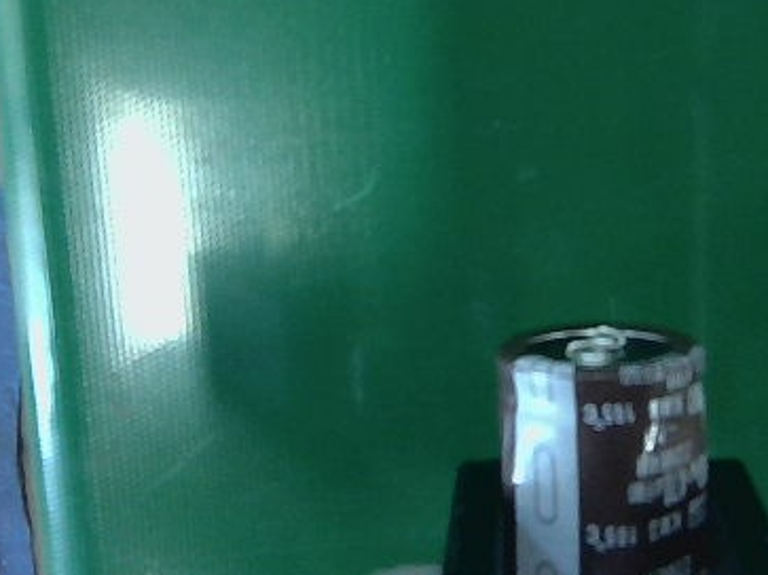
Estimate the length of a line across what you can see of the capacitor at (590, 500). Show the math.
Physical span ≈ 2.8 cm
Endpoints: (504, 501), (708, 499)
Apparent span = √((708 - 504)² + (501 - 499)²) = 204 px
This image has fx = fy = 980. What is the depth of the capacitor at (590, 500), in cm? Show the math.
Distance from the camera = focal length × physical span / apparent span = 980 × 2.8 / 204 = 13.5 cm
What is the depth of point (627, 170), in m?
0.169
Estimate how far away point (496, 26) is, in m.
0.162
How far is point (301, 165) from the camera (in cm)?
16.0
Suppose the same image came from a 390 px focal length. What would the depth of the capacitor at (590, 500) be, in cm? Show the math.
Distance from the camera = focal length × physical span / apparent span = 390 × 2.8 / 204 = 5.4 cm
